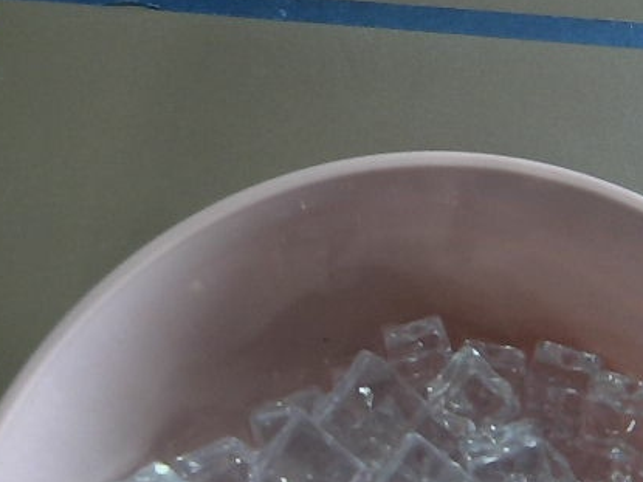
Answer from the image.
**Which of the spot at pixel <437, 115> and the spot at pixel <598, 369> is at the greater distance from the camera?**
spot at pixel <437, 115>

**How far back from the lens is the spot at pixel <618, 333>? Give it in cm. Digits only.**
18.9

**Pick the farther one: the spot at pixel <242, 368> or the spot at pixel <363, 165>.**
spot at pixel <242, 368>

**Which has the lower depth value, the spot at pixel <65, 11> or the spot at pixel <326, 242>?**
spot at pixel <326, 242>

